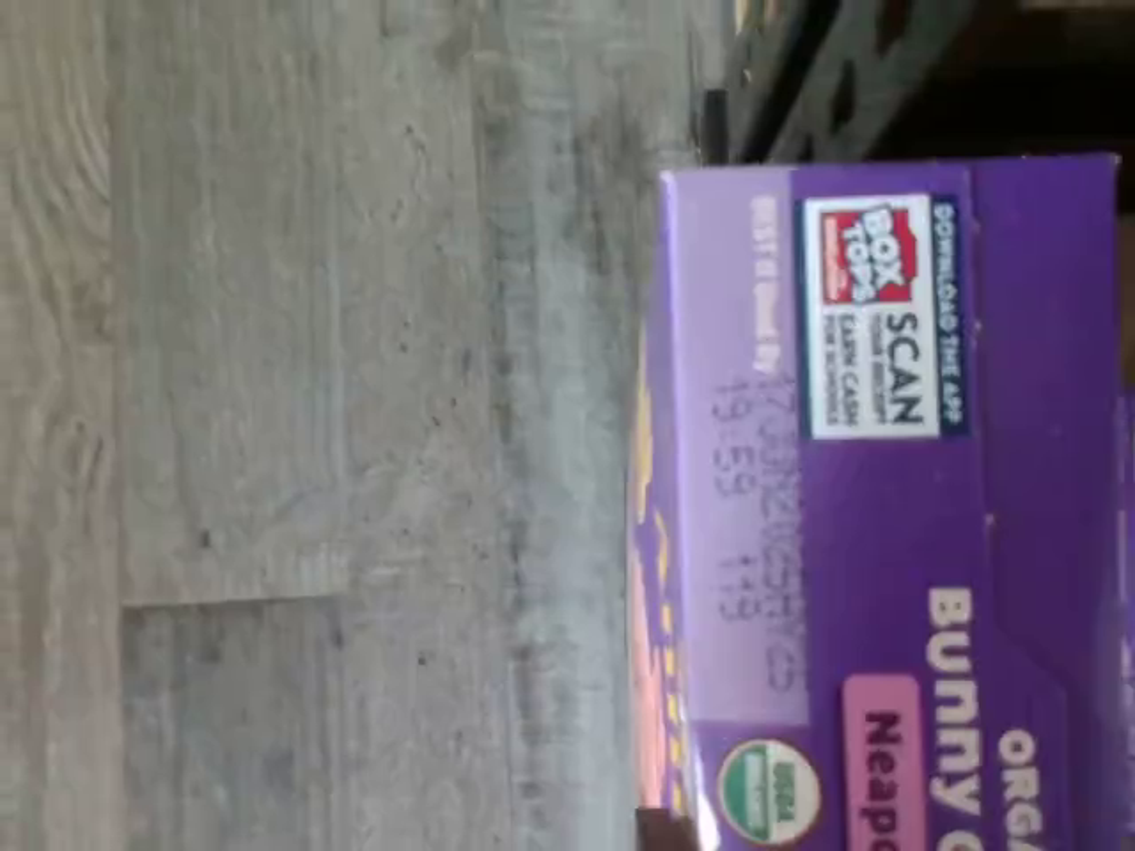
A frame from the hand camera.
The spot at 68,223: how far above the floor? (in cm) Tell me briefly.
It's 0.0 centimetres up.
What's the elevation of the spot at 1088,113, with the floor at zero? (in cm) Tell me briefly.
Its height is 13.2 centimetres.
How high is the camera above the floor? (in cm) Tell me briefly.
The camera is at 40.8 centimetres.
